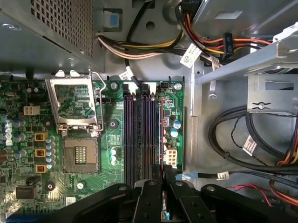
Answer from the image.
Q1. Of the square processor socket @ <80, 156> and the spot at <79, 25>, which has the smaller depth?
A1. The spot at <79, 25>.

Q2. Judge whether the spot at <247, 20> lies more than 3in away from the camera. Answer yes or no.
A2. Yes.

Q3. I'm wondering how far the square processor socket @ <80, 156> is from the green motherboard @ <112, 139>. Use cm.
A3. Approximately 4.2cm.

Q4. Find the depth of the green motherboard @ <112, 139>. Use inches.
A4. Approximately 8.4in.

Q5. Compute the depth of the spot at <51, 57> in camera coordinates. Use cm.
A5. Approximately 13.4cm.

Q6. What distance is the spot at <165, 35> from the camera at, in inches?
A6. Approximately 8.4in.

